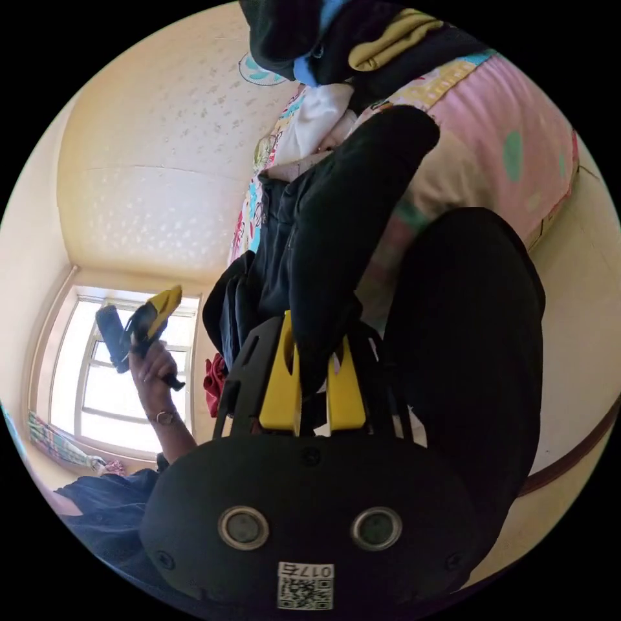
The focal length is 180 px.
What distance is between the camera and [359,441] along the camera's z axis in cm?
4.7

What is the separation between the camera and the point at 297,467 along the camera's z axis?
41 mm

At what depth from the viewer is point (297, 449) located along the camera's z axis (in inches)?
1.78
